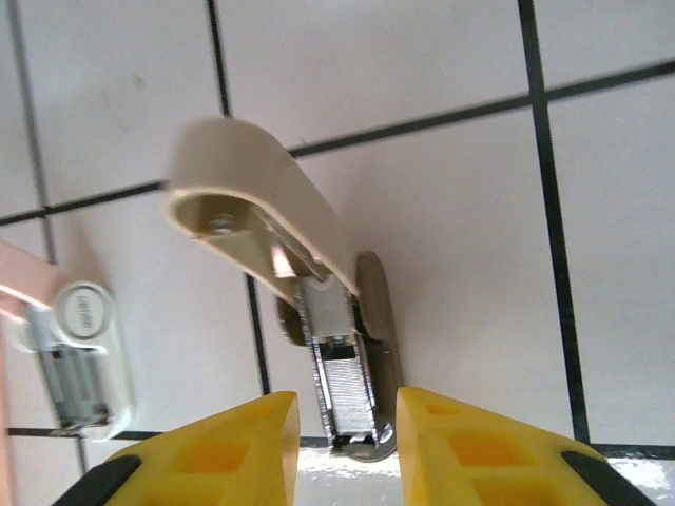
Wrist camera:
Question: The lid at 227,170 within 3 centimeters of the fingers' ends? Write 1 for yes and 0 for no.
Answer: 0

Question: The white stapler at 79,359 within 8 centimeters of the fingers' ends? Write 1 for yes and 0 for no.
Answer: 0

Question: The magazine channel at 343,385 within 1.5 centimeters of the fingers' ends? Write 1 for yes and 0 for no.
Answer: 0

